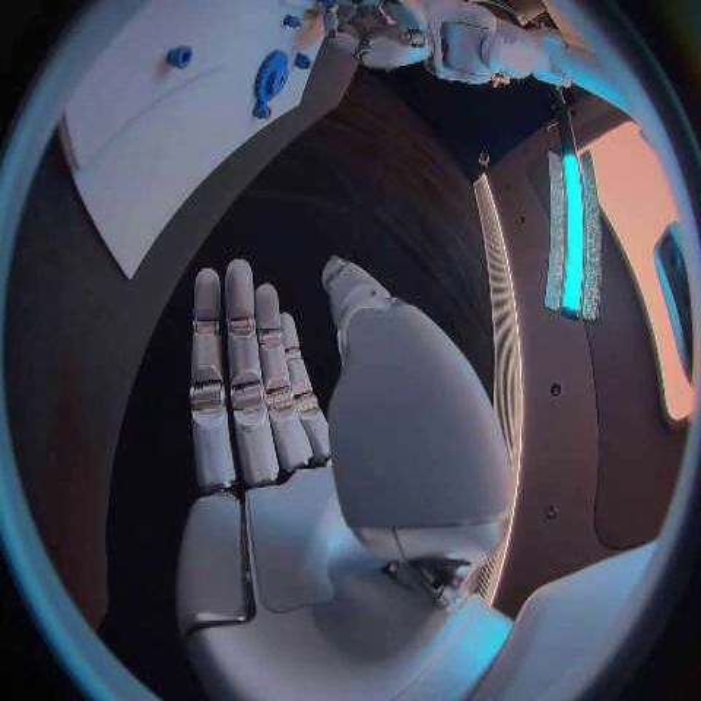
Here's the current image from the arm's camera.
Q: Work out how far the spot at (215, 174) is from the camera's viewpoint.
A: The camera is separated from the spot at (215, 174) by 18.3 cm.
